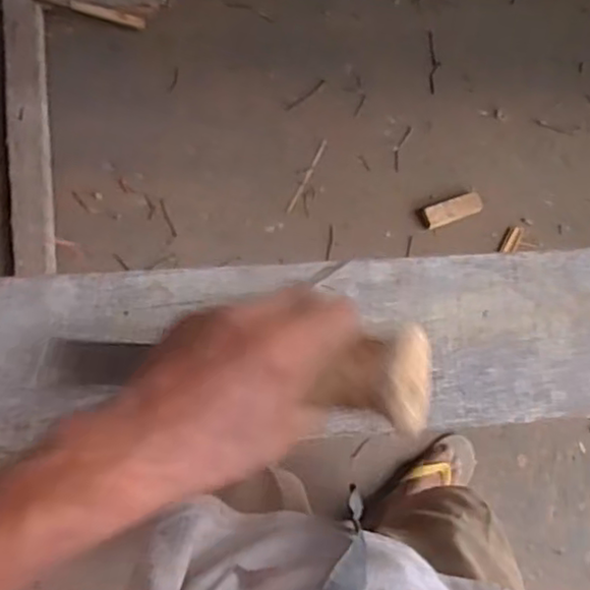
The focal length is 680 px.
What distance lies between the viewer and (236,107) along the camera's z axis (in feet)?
4.21

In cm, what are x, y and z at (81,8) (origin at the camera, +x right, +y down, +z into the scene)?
(-37.1, -51.2, 127.0)

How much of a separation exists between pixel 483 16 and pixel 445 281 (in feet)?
3.38

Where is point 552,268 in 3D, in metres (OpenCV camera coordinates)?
(0.176, -0.019, 0.442)

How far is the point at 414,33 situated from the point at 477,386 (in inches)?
40.70

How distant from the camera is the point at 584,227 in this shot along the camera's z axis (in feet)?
4.05

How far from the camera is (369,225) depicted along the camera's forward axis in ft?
4.12

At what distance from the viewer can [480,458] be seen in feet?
4.07

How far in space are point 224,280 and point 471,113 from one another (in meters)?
0.96

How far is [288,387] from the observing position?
1.098ft

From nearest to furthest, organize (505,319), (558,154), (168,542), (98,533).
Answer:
(98,533), (505,319), (168,542), (558,154)

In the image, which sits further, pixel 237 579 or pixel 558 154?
pixel 558 154

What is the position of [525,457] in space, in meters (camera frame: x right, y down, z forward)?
(0.436, 0.306, 1.239)

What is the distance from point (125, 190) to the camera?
1279 millimetres

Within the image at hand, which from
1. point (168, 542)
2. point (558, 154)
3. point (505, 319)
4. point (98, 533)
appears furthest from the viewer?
point (558, 154)

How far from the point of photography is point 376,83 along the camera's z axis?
4.196 ft

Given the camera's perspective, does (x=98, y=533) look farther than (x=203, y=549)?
No

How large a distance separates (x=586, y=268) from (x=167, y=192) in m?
0.97

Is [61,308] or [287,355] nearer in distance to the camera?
[287,355]

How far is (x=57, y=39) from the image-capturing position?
1257mm

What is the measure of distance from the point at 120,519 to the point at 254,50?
1107 millimetres

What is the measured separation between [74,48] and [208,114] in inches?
9.86

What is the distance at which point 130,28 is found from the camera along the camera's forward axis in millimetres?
1282
